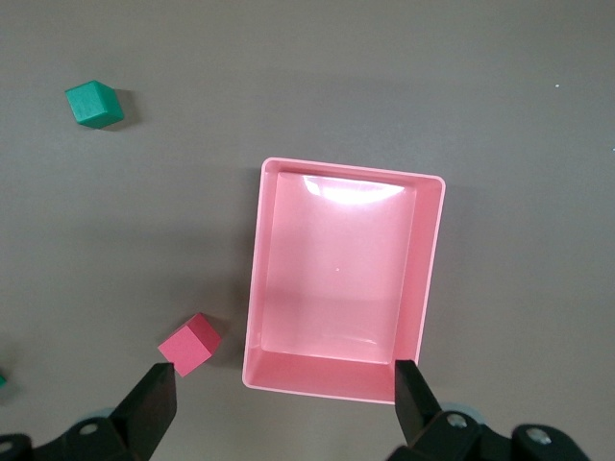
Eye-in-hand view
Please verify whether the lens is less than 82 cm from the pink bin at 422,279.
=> yes
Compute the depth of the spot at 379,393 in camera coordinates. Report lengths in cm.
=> 53.0 cm
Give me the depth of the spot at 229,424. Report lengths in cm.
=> 63.6 cm
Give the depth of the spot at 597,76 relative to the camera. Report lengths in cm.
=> 54.9 cm
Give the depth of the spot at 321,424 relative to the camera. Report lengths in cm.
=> 63.1 cm
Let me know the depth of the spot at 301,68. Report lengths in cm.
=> 56.0 cm
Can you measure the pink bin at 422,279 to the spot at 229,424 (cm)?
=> 41.6 cm
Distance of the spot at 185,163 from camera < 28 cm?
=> no
